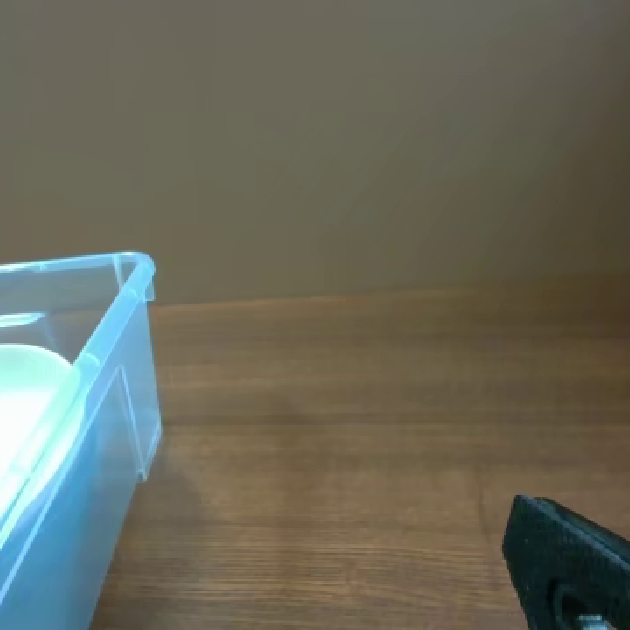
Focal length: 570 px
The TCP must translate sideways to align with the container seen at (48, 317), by 6.0 inches to the left.
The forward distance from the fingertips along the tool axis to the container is 12.1 inches.
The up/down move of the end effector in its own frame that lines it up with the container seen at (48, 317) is 4.1 inches down.
